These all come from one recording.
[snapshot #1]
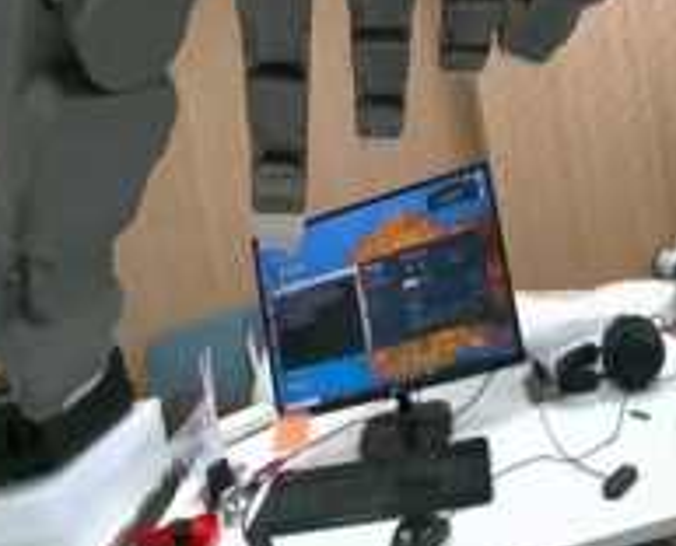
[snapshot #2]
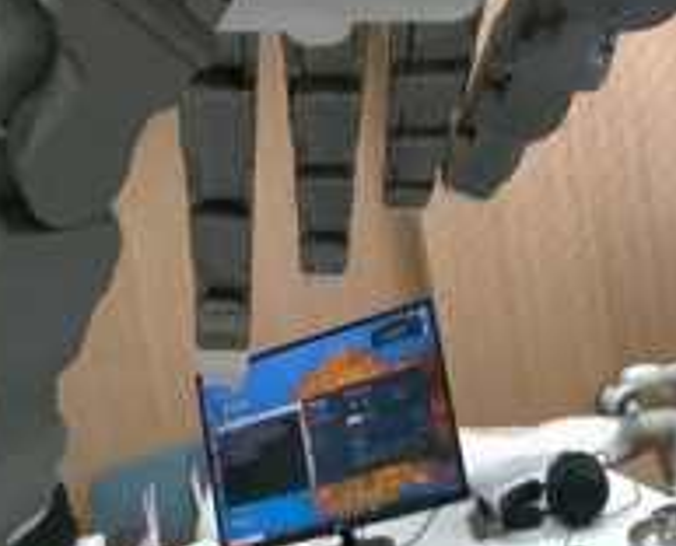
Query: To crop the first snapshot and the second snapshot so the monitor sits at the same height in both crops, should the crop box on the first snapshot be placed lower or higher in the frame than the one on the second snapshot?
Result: Higher
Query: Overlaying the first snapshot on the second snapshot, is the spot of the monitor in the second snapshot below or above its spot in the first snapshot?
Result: Below
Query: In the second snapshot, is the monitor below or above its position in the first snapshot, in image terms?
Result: Below
